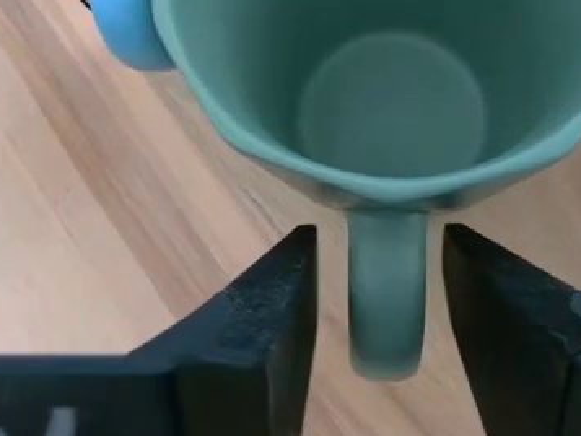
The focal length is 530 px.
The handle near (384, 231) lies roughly 0.8 inches from the fingertips.
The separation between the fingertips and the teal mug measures 2.7 inches.
